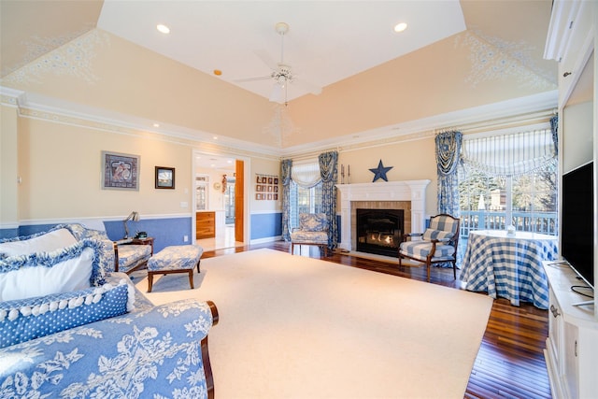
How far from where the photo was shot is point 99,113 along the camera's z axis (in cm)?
444

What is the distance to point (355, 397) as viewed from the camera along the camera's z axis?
1.60 metres

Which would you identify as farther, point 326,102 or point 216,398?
point 326,102

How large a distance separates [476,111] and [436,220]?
190 centimetres

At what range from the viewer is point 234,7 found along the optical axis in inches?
112

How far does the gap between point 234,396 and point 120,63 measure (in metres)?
4.55

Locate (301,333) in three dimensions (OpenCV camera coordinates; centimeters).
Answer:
(2, 125, 234)

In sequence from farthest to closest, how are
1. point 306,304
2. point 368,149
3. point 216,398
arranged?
point 368,149 > point 306,304 > point 216,398

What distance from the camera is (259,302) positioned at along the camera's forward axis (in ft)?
9.93

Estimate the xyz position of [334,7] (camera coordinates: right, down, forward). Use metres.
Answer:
(0.39, -2.16, 2.81)

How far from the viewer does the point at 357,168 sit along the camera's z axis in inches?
237

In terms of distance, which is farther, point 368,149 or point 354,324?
point 368,149

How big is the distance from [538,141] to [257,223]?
20.1 feet

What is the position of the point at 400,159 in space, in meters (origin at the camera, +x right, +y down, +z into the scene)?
(2.14, -0.85, 5.29)

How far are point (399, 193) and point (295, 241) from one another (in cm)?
242

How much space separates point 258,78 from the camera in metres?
3.29

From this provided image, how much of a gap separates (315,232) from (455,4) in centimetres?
437

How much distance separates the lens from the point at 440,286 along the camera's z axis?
3.57 metres

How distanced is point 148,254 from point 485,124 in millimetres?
5960

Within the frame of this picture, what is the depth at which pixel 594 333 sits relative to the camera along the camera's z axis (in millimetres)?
1079

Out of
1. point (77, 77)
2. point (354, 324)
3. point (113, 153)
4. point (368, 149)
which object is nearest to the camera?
point (354, 324)

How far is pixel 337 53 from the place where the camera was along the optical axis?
146 inches

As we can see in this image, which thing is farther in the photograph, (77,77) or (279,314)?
(77,77)
